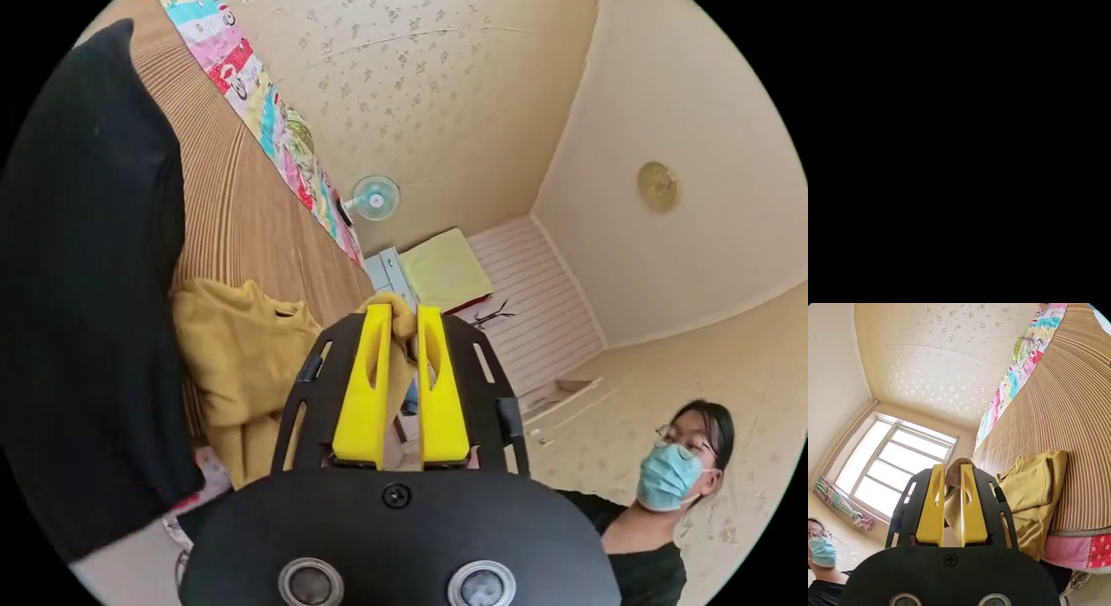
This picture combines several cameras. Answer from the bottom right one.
Of the surface at column 899, row 477 and the surface at column 877, row 433, the one farther from the camera is the surface at column 877, row 433.
The actual distance between the surface at column 923, row 396 and the surface at column 899, row 477 is close to 1.4 m.
The surface at column 923, row 396 appears at a camera distance of 1.8 m.
Compared with the surface at column 988, row 396, the surface at column 954, row 441 is farther from the lens by 0.6 m.
The distance between the lens and the surface at column 849, row 497 is 1.4 m.
The range from the camera to the surface at column 914, row 420 is 2.1 m.
The surface at column 988, row 396 and the surface at column 877, row 433 are 2.2 m apart.
